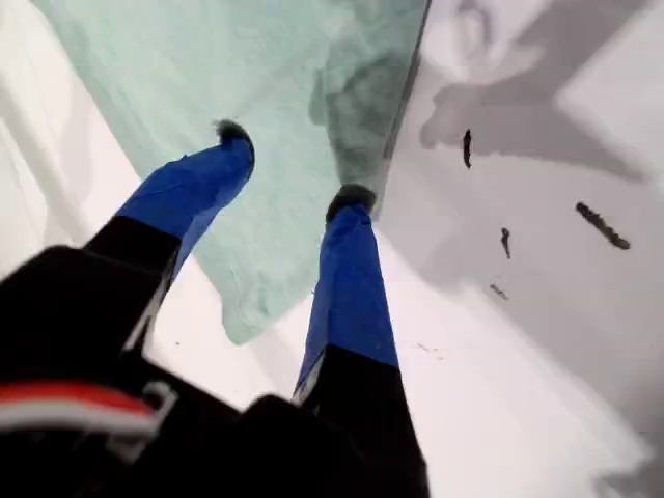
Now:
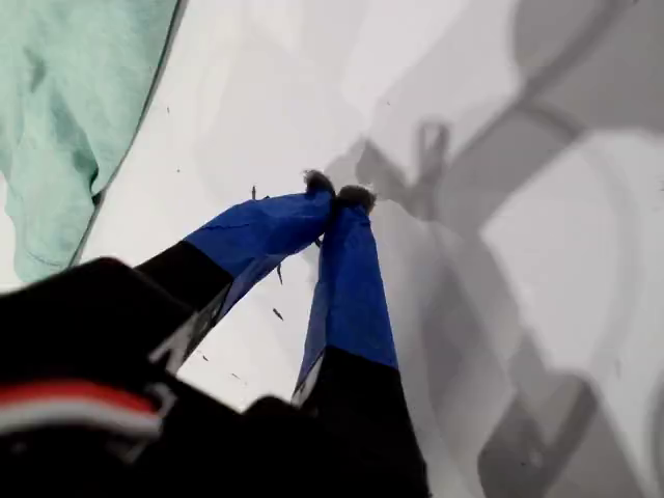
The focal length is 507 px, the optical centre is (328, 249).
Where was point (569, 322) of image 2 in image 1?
out of view
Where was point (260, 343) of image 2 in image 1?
[488, 355]
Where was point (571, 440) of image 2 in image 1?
out of view
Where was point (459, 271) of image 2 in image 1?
out of view
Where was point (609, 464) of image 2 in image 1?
out of view
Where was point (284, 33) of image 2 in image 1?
out of view
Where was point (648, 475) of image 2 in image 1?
out of view
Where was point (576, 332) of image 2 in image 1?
out of view
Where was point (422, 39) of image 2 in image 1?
out of view
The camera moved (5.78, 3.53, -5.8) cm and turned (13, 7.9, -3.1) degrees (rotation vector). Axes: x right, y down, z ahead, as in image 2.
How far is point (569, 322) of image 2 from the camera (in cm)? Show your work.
Same point in image 1: out of view, so can't triangulate
Estimated depth ≈ 14.8 cm
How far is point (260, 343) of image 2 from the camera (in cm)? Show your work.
Same point in image 1: (488, 355)
Lens distortion: small
Without the rotation = (488, 355) rotated by (-13, -7.9, 3.1) degrees = (414, 485)
Disparity in x = 414 − 260 = 154 px
Pixels from centre = 414 − 328 = 86 px
Depth = (focal length × move right − pixels from centre × move ahead) / disparity = (507 × 5.78 − 86 × (-5.8)) / 154 = (2930.46 − (-498.8)) / 154 = 3429.26 / 154 = 22.3 cm
